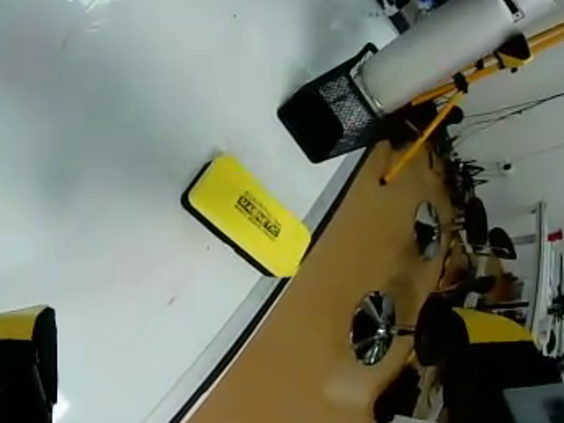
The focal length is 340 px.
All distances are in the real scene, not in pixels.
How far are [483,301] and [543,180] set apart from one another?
44.42 inches

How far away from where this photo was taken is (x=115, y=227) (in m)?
0.225

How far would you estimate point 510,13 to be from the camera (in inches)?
6.51

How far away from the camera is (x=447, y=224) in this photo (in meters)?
2.316

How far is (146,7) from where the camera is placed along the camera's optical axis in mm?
256

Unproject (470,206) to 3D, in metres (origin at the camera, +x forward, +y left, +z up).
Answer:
(1.766, -1.076, -0.003)

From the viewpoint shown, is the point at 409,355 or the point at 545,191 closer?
the point at 409,355

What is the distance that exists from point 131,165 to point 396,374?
1.933m

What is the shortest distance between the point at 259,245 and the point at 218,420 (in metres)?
1.085

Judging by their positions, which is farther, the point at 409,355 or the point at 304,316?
the point at 409,355

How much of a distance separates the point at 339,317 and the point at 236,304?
1.300 metres

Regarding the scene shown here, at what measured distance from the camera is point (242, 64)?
319 mm

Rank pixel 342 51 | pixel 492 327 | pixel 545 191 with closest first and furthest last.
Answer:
pixel 492 327, pixel 342 51, pixel 545 191

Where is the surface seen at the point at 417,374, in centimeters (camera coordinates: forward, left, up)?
(172.3, -78.8, -95.6)

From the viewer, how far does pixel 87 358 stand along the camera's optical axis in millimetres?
197

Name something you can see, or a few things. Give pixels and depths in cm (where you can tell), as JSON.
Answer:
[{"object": "holder", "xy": [326, 115]}, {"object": "probe", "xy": [440, 43], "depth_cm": 21.0}, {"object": "eraser", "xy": [247, 211], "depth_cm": 26.8}]

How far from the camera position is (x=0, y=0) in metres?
0.168

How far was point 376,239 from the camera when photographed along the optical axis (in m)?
1.724
